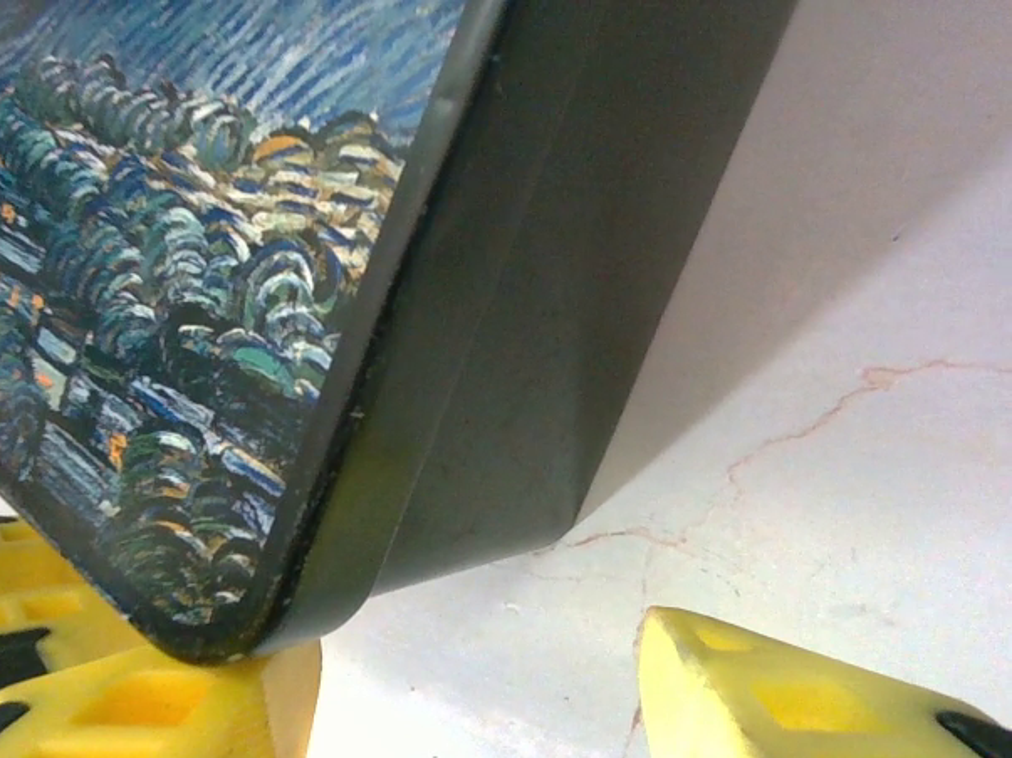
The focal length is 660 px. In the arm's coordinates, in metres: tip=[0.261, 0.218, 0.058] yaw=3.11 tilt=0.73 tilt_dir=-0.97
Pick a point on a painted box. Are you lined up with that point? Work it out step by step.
Painted box: pixel (190, 302)
Where the gripper would land if it went straight down: (583, 589)
Error right in the picture: about -0.012 m
Error up in the picture: about 0.041 m
Picture right, in the arm's axes = (cos(yaw), sin(yaw)) = (cos(3.11), sin(3.11)) = (-1.000, 0.032)
Picture up, in the arm's axes = (-sin(yaw), cos(yaw)) = (-0.032, -1.000)
Move = error right * picture right + error up * picture up = -0.012 * (-1.000, 0.032) + 0.041 * (-0.032, -1.000) = (0.011, -0.041) m
New position = tip + move = (0.261, 0.218) + (0.011, -0.041) = (0.272, 0.177) m
Length of the move = sqrt(0.011^2 + (-0.041)^2) = 0.042 m
Lined up (within 0.02 m)? 0.042 >= 0.02, so no
